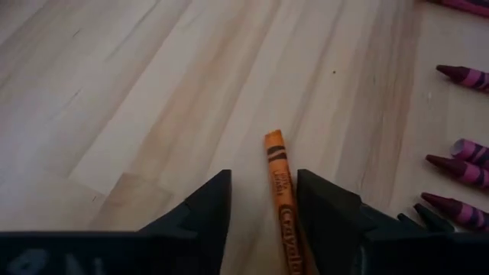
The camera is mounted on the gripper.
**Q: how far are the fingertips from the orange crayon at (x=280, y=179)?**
0.8 cm in a straight line.

